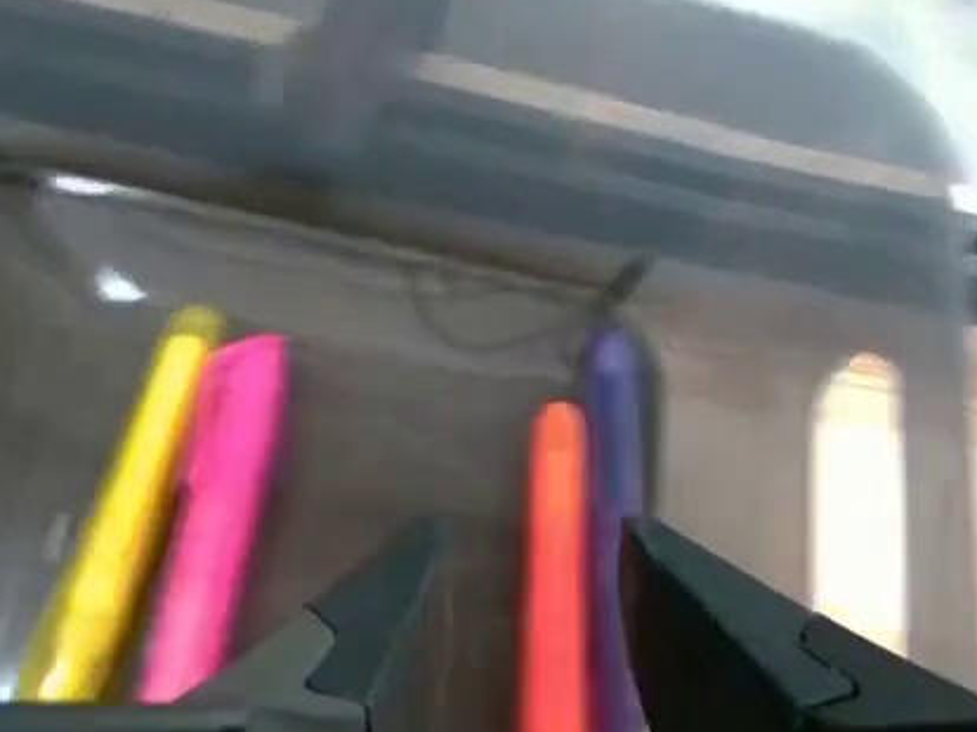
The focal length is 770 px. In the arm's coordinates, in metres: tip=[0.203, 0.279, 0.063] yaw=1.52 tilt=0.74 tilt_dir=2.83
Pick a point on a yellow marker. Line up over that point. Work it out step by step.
Yellow marker: pixel (86, 617)
Going straight down, the gripper lands at: (460, 605)
Offset right in the image ~ -0.072 m
Offset up in the image ~ -0.006 m
Image right, in the arm's axes = (cos(yaw), sin(yaw)) = (cos(1.52), sin(1.52)) = (0.051, 0.999)
Image up, in the arm's axes = (-sin(yaw), cos(yaw)) = (-0.999, 0.051)
Move = offset right * image right + offset up * image up = -0.072 * (0.051, 0.999) + (-0.006) * (-0.999, 0.051) = (0.002, -0.072) m
Goal = tip + move = (0.203, 0.279) + (0.002, -0.072) = (0.205, 0.207) m
Distance to move = sqrt(0.002**2 + (-0.072)**2) = 0.072 m
Lined up before the move (within 0.02 m)? 0.072 >= 0.02, so no
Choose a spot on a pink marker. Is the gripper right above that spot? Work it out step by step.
Pink marker: pixel (244, 381)
Going straight down, the gripper lands at: (460, 605)
Offset right in the image ~ -0.048 m
Offset up in the image ~ 0.043 m
Image right, in the arm's axes = (cos(yaw), sin(yaw)) = (cos(1.52), sin(1.52)) = (0.051, 0.999)
Image up, in the arm's axes = (-sin(yaw), cos(yaw)) = (-0.999, 0.051)
Move = offset right * image right + offset up * image up = -0.048 * (0.051, 0.999) + 0.043 * (-0.999, 0.051) = (-0.045, -0.046) m
Goal = tip + move = (0.203, 0.279) + (-0.045, -0.046) = (0.158, 0.233) m
Distance to move = sqrt((-0.045)**2 + (-0.046)**2) = 0.064 m
Lined up (within 0.02 m)? 0.064 >= 0.02, so no
